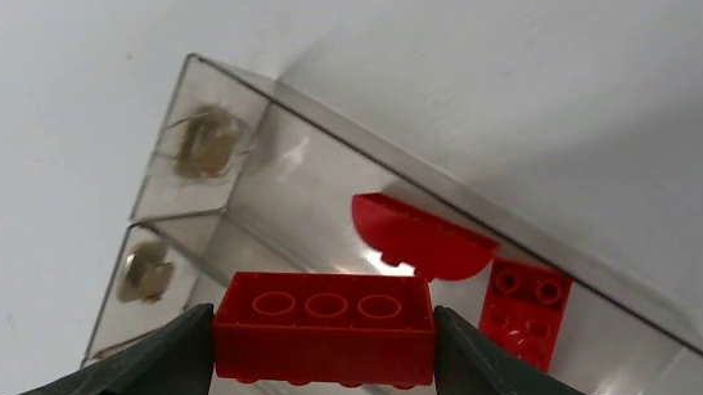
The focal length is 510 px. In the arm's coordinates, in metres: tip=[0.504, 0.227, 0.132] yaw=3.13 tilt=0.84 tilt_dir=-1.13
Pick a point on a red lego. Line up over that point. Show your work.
Red lego: pixel (298, 328)
Where the gripper would land: (323, 318)
Offset right in the picture ≈ 0.002 m
Offset up in the picture ≈ 0.001 m
Picture right, in the arm's axes = (cos(yaw), sin(yaw)) = (cos(3.13), sin(3.13)) = (-1.000, 0.012)
Picture up, in the arm's axes = (-sin(yaw), cos(yaw)) = (-0.012, -1.000)
Move = offset right × picture right + offset up × picture up = 0.002 × (-1.000, 0.012) + 0.001 × (-0.012, -1.000) = (-0.002, -0.001) m
Goal = tip + move = (0.504, 0.227) + (-0.002, -0.001) = (0.502, 0.226) m
Length of the move = √((-0.002)² + (-0.001)²) = 0.002 m
Lined up before the move (within 0.02 m)? 0.002 < 0.02, so yes
